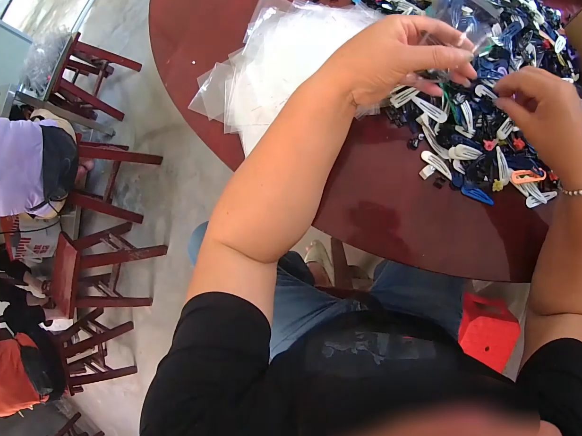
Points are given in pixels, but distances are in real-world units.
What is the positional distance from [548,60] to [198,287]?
52.3 cm

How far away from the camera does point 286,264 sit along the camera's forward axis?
0.833 m

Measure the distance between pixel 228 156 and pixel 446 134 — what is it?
0.264 meters

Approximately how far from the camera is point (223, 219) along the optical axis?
288 millimetres

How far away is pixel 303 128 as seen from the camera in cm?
24.4

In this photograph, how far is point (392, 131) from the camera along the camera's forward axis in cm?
31.0

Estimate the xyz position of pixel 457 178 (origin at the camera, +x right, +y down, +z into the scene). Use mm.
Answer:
(189, -42, 290)

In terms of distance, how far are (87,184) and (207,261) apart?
1518 millimetres

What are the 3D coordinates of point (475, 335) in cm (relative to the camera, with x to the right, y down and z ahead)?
(59.9, 41.3, 77.3)

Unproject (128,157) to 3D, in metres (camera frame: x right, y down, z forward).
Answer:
(-0.782, -0.268, 1.212)

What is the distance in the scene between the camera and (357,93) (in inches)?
9.01

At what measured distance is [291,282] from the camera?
26.04 inches

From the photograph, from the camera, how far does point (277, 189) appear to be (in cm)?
26.3

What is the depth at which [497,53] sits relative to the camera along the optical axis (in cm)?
23.1

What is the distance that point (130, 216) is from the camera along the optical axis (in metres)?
1.371

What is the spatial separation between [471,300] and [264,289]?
38.94 inches
